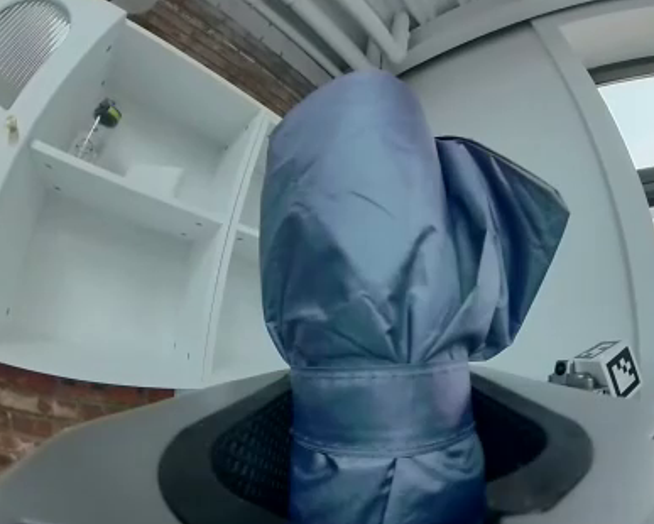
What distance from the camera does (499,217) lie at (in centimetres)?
8.8

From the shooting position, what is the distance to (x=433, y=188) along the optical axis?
0.088 meters

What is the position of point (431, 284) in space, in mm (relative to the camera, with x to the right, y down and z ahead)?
(34, 8, 80)

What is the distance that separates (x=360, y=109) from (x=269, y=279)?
0.076m

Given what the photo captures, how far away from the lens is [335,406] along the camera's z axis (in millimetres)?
81

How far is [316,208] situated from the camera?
0.291 feet

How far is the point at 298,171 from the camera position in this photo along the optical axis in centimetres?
9.5

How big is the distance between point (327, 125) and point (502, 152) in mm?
937

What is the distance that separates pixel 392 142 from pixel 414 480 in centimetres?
11.9

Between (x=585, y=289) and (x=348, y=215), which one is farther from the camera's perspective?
(x=585, y=289)

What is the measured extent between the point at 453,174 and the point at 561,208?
5.0cm

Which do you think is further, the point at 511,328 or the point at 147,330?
the point at 147,330

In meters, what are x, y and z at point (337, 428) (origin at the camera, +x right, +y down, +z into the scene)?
(0.002, 0.057, 0.080)

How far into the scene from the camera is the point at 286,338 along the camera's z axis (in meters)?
0.097

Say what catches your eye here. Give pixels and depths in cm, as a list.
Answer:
- umbrella (379, 327): 7.6 cm

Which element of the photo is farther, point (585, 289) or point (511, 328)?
point (585, 289)

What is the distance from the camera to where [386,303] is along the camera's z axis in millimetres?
78

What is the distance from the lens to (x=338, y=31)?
84.7cm
